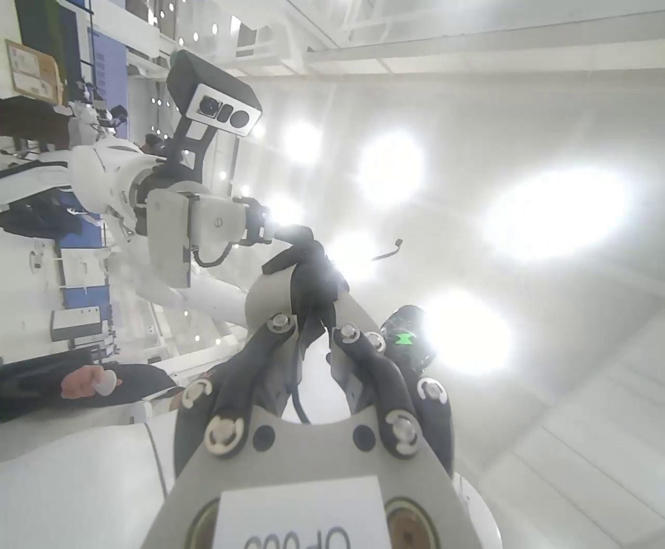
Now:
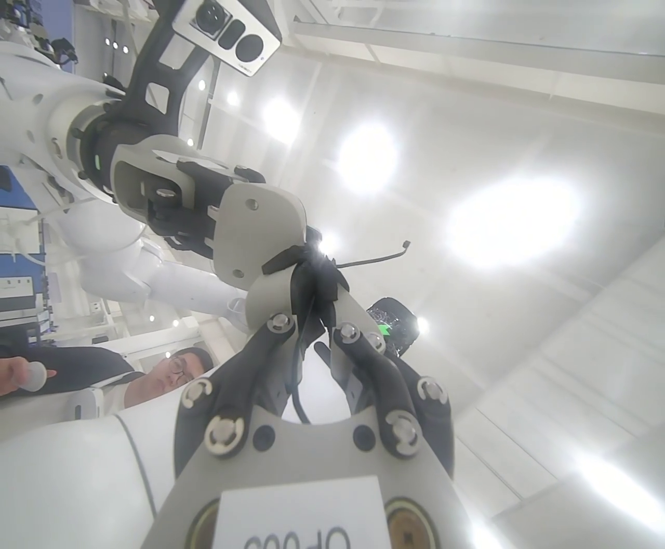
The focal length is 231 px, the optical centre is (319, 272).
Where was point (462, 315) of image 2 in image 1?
[513, 320]
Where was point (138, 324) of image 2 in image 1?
[186, 344]
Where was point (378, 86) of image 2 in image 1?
[394, 95]
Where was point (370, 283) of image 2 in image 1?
[407, 293]
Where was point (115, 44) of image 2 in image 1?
[159, 102]
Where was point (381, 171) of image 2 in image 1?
[404, 177]
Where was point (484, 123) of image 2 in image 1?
[514, 113]
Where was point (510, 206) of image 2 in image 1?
[556, 196]
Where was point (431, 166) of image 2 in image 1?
[458, 165]
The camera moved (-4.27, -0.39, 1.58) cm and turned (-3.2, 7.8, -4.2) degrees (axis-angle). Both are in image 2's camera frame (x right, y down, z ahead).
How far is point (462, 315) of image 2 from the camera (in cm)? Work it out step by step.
In image 1: (513, 320)
Lens distortion: small
Without the rotation = (513, 320) rotated by (3.2, -7.8, 4.2) degrees = (460, 314)
Shift in x = 460 - 462 = -2 px, too small to triangulate
Estimated depth: about 451.6 cm
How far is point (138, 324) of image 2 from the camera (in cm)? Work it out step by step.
In image 1: (186, 344)
Lens distortion: small
Without the rotation = (186, 344) rotated by (3.2, -7.8, 4.2) degrees = (138, 324)
Shift in x = 138 - 138 = 0 px, too small to triangulate
Estimated depth: about 563.7 cm
